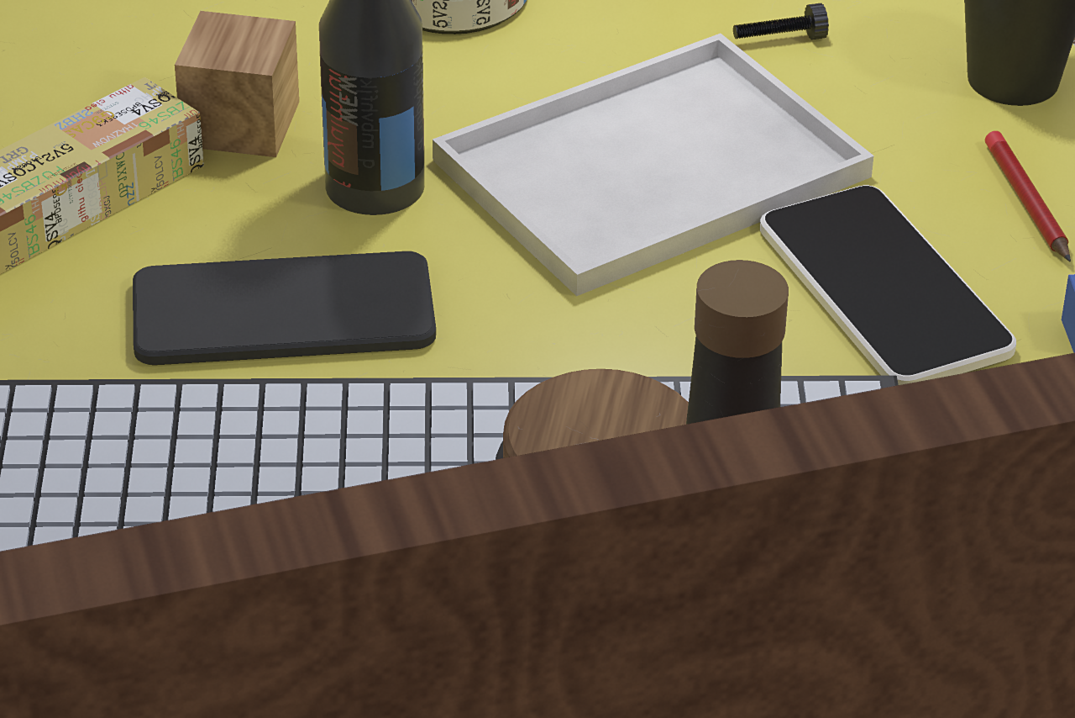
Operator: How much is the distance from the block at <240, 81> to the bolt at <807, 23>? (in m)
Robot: I'd say 0.32 metres.
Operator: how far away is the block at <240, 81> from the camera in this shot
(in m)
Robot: It's about 1.51 metres away.
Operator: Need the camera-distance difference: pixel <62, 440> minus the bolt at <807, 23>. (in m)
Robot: My estimate is -0.28 metres.
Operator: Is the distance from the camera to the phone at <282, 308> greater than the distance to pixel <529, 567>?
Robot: Yes
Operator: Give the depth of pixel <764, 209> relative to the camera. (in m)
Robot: About 1.50 metres from the camera.
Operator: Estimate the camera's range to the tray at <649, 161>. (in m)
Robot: 1.54 metres.
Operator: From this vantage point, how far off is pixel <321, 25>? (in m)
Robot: Around 1.46 metres.
